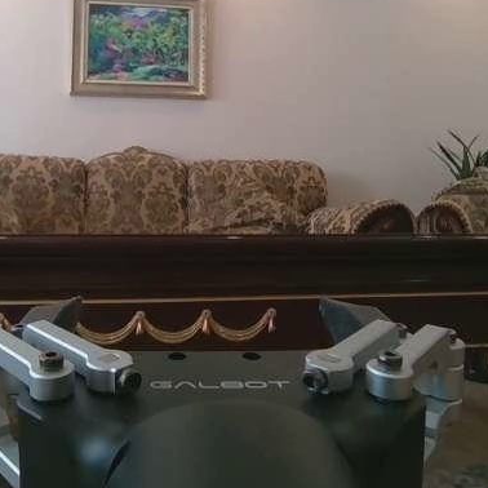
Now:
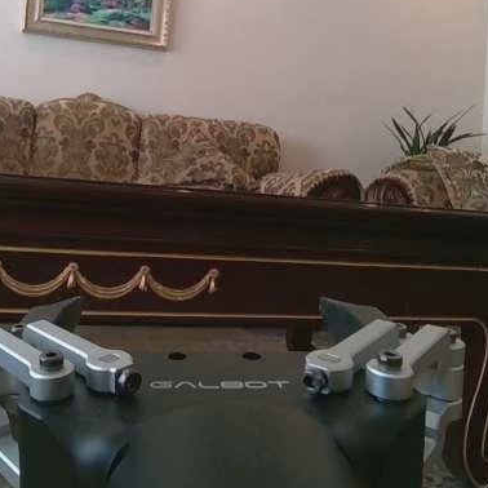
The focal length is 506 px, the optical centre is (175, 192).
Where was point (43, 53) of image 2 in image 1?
[90, 113]
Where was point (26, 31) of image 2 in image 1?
[73, 94]
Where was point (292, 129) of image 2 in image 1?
[336, 163]
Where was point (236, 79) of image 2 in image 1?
[276, 119]
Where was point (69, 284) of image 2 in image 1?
[137, 331]
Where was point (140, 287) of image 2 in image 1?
[203, 330]
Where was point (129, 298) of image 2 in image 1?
[194, 341]
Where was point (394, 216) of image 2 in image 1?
[442, 245]
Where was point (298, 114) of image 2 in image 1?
[341, 147]
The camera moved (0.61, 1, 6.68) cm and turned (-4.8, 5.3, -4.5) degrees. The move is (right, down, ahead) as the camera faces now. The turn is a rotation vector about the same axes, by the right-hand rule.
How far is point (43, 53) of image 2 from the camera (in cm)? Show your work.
In image 1: (90, 113)
Lens distortion: small
Corrected for the turn = (90, 113) rotated by (4.8, -5.3, 4.5) degrees = (48, 58)
Parallax in x = 48 − 43 = 5 px, too small to triangulate
Estimated depth ≈ 271.5 cm
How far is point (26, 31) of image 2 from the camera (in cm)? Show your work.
In image 1: (73, 94)
Lens distortion: small
Corrected for the turn = (73, 94) rotated by (4.8, -5.3, 4.5) degrees = (31, 36)
Parallax in x = 31 − 26 = 5 px, too small to triangulate
Estimated depth ≈ 269.6 cm
